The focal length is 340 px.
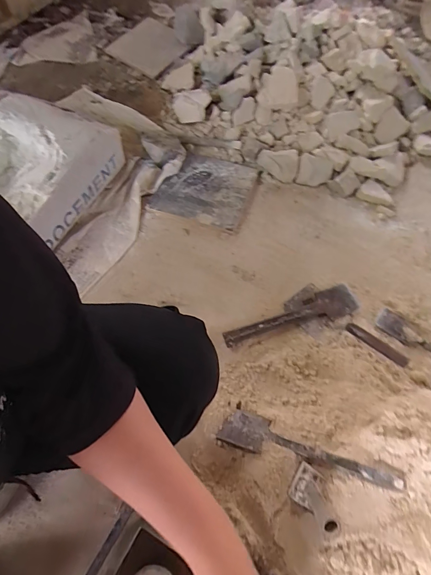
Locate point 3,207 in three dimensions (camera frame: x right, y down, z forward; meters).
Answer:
(-0.141, -0.053, 0.228)

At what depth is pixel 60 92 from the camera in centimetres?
113.7

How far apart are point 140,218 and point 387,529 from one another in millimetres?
822

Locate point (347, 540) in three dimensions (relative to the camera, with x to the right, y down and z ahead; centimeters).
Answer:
(20.6, 39.5, 53.6)

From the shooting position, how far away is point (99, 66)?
1153 millimetres

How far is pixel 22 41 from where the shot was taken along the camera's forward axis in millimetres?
1189

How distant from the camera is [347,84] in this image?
3.644 ft

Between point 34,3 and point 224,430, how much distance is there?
1564 millimetres

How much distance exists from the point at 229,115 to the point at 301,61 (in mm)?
310

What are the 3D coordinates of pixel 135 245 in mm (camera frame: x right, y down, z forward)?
(-203, -107, 873)

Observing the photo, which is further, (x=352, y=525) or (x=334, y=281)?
(x=334, y=281)

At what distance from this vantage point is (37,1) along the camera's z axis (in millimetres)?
1237

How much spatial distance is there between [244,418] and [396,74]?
1.168 m

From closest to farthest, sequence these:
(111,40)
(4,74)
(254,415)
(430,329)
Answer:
1. (254,415)
2. (430,329)
3. (4,74)
4. (111,40)

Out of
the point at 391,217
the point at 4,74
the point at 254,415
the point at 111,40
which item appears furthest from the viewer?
the point at 111,40

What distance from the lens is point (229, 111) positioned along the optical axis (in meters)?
1.029

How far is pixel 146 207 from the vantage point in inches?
35.95

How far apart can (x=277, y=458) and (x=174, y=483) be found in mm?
393

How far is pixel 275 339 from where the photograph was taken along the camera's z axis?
77.4cm

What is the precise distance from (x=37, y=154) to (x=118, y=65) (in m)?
0.522

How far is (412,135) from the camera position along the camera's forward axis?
109.3 cm

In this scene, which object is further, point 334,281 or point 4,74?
point 4,74

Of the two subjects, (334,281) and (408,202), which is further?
(408,202)
